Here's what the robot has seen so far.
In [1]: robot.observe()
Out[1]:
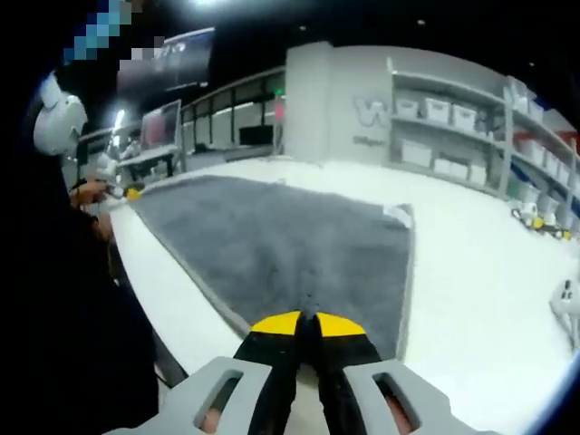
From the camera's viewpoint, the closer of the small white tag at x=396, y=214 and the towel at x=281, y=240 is the towel.
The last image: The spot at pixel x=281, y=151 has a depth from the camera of 2969 mm.
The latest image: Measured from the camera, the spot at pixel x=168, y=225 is 272 mm away.
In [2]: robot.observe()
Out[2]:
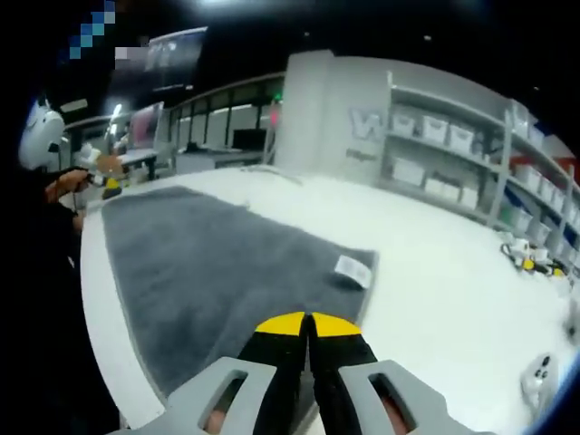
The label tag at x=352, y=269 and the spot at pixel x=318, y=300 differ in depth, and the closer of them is the spot at pixel x=318, y=300.
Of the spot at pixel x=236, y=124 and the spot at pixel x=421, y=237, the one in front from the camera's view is the spot at pixel x=421, y=237.
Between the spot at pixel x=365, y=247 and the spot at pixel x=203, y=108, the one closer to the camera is the spot at pixel x=365, y=247.
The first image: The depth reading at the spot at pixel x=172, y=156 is 828 mm.
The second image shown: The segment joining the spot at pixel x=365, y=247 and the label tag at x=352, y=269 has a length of 121 mm.
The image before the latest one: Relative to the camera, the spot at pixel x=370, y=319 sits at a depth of 131 mm.
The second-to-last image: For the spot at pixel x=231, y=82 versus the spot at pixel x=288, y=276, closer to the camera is the spot at pixel x=288, y=276.
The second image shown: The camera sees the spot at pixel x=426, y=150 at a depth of 2043 mm.
